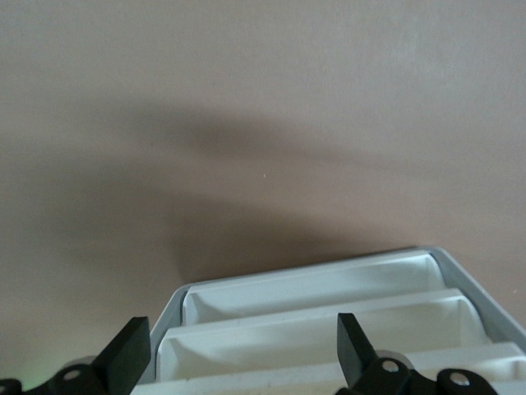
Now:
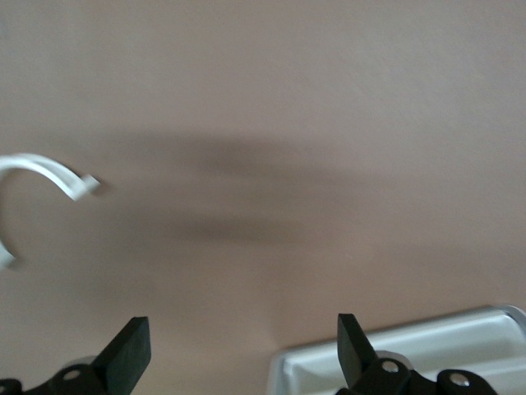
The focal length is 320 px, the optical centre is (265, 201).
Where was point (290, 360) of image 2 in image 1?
[191, 290]
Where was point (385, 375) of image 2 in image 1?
on the gripper
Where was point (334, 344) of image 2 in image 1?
[243, 278]
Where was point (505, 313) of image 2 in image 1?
[427, 253]
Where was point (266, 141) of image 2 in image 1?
[173, 22]
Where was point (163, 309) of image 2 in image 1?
[52, 227]
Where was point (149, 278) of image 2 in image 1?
[34, 188]
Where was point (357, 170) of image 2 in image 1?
[280, 70]
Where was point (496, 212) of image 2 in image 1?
[432, 137]
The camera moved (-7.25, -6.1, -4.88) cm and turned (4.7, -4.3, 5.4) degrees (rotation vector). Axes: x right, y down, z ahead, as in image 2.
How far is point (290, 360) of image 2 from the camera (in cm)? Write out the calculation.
In image 1: (191, 290)
Lens distortion: small
Corrected for the turn = (191, 290) rotated by (-4.7, 4.3, -5.4) degrees = (224, 323)
Shift in x = 224 - 290 = -66 px
Pixels from centre = 224 - 265 = -41 px
Depth = (focal length · move right - pixels from centre · move ahead) / shift = (320 · (-7.25) - (-41) · (-4.88)) / (-66) = (-2320 - 200.08) / (-66) = -2520.08 / (-66) = 38.2 cm
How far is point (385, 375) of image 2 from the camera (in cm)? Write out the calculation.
In image 1: it moves with the camera, so can't triangulate
Depth by eye ≈ 9.9 cm
